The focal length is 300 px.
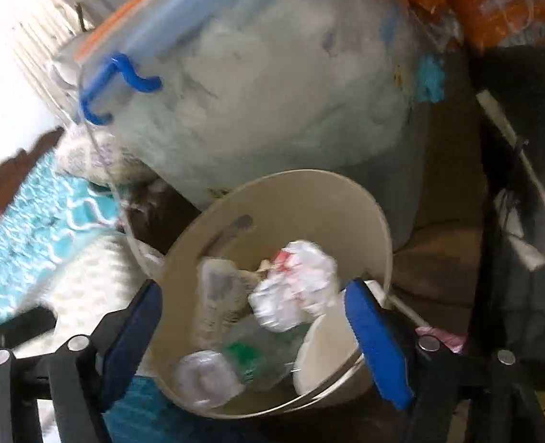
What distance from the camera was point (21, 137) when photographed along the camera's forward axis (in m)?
1.665

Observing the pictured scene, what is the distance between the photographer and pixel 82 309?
31.8cm

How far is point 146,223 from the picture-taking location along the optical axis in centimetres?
53.8

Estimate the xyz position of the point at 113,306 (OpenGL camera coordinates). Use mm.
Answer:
(-170, -94, -279)

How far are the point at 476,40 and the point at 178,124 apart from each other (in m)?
0.788

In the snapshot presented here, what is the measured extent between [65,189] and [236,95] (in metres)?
1.191

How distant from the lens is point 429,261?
0.358 metres

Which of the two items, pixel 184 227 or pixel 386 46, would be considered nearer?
pixel 386 46

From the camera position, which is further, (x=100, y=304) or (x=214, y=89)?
(x=100, y=304)

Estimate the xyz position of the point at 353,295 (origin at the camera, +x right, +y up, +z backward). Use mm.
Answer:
(33, -30, -116)

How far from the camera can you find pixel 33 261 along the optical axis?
2.650 feet

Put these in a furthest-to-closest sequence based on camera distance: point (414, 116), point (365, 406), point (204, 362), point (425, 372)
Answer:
point (414, 116) → point (365, 406) → point (204, 362) → point (425, 372)

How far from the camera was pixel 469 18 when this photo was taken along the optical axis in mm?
517

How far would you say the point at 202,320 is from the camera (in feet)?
0.810

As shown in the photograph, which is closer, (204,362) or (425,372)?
(425,372)

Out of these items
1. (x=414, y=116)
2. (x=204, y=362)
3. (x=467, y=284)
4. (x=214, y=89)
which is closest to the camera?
(x=204, y=362)

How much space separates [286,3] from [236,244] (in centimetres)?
24.3

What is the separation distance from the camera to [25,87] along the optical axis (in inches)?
63.42

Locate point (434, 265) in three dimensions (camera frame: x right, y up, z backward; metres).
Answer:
(0.216, -0.060, -0.351)

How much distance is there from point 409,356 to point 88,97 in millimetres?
370

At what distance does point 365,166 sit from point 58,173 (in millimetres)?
655

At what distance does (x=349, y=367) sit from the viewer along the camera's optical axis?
14.1 cm

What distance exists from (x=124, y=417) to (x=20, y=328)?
100 millimetres
